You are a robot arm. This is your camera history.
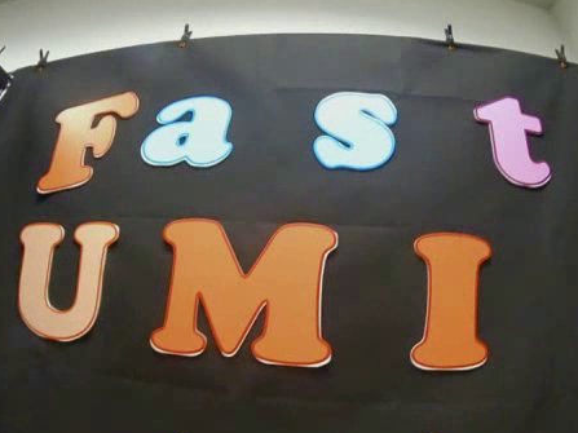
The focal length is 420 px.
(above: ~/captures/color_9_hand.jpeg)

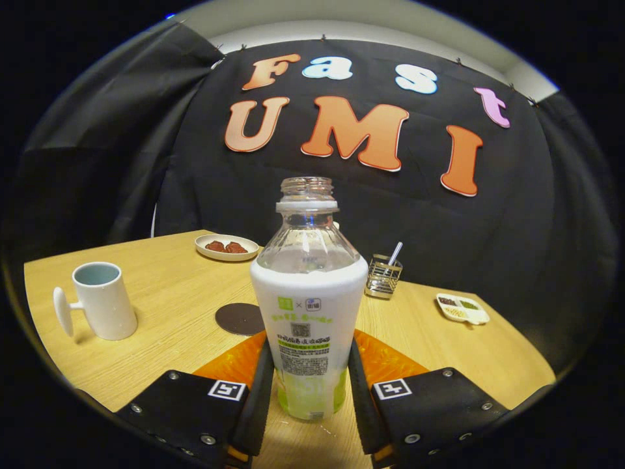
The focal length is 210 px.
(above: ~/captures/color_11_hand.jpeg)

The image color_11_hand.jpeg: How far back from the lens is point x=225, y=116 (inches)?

31.4 inches

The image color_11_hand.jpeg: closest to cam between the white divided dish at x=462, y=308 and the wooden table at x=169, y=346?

The wooden table

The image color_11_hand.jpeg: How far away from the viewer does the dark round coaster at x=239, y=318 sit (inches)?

10.8 inches

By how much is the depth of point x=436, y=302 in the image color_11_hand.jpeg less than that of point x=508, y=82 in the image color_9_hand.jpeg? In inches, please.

20.0 inches

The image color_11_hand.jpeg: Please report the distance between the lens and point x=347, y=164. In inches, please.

25.9 inches

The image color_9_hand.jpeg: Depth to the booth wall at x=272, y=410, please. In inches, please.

26.2 inches

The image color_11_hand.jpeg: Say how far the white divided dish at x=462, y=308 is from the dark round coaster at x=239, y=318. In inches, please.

19.8 inches

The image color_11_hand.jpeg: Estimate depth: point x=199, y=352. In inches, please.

7.3 inches

